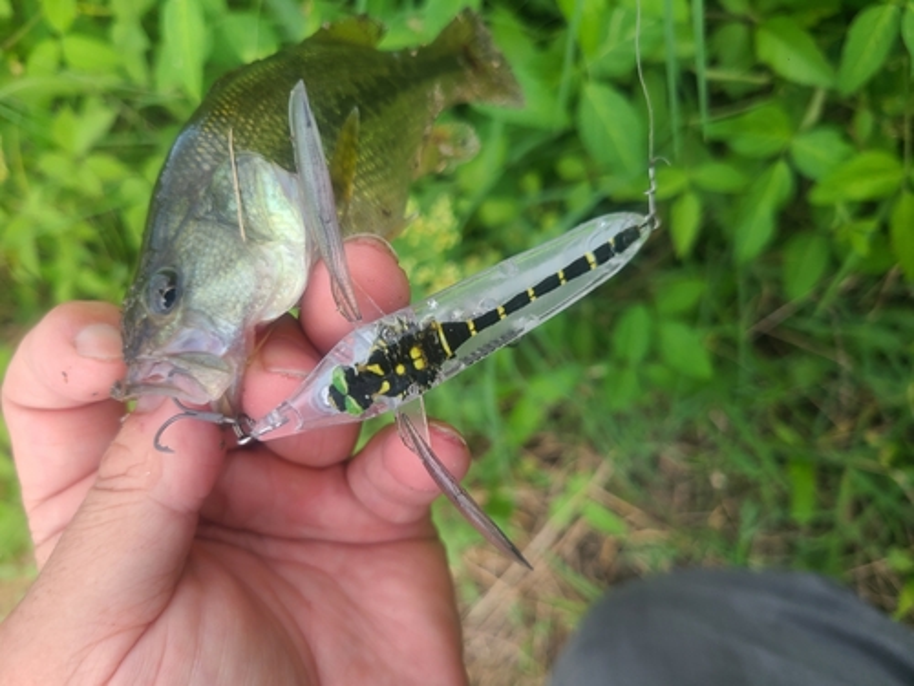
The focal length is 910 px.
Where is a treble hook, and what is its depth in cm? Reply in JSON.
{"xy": [209, 418], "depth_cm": 16.8}
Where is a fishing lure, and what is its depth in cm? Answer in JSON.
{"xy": [434, 326], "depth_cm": 17.5}
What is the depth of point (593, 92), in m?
0.206
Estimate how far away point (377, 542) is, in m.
0.216
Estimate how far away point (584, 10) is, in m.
0.198
